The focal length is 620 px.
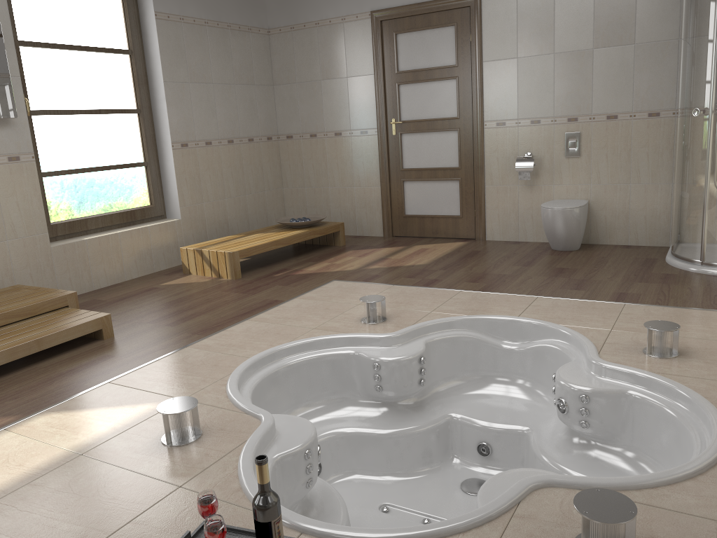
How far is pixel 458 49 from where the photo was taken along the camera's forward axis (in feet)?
17.9

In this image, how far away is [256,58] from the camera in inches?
247

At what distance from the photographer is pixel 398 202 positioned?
610cm

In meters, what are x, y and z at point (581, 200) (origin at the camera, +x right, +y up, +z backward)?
(1.83, 0.56, -5.10)

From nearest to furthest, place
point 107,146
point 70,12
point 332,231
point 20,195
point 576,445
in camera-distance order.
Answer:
point 576,445 → point 20,195 → point 70,12 → point 107,146 → point 332,231

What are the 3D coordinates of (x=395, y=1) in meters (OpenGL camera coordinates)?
(0.34, 2.43, -5.64)

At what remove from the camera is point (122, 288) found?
15.7 ft

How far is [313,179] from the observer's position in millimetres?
6537

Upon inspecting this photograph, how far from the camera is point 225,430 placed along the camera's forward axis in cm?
237

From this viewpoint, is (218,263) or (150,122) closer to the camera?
(218,263)

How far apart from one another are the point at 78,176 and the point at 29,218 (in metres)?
0.64

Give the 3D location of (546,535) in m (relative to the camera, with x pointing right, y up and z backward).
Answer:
(0.50, -0.71, -1.66)

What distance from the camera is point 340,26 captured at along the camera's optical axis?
19.6 ft

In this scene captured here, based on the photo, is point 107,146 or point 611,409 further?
point 107,146

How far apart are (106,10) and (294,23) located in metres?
1.91

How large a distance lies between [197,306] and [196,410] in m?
1.90

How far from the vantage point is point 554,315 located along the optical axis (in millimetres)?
3460

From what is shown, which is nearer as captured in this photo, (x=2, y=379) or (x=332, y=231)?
(x=2, y=379)

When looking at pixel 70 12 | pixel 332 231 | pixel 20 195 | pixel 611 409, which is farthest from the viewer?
pixel 332 231

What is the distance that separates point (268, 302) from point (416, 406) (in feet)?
4.38

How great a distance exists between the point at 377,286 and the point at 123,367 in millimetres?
1842

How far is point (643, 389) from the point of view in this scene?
2579mm

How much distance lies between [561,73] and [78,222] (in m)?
4.03
